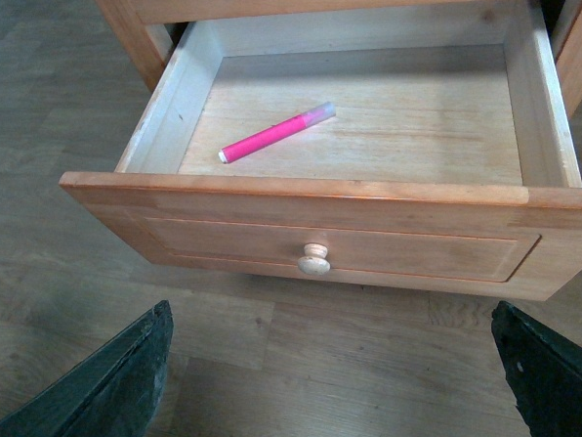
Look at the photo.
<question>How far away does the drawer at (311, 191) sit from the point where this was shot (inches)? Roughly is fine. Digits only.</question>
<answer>9</answer>
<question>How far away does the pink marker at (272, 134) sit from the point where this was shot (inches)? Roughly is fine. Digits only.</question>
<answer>16</answer>
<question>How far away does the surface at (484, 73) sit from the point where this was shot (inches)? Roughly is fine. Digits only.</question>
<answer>16</answer>
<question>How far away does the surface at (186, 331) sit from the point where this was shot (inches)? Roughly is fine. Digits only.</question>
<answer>25</answer>
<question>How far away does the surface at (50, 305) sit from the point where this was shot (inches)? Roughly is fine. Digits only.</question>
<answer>29</answer>
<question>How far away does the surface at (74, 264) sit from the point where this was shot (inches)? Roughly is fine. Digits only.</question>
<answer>30</answer>
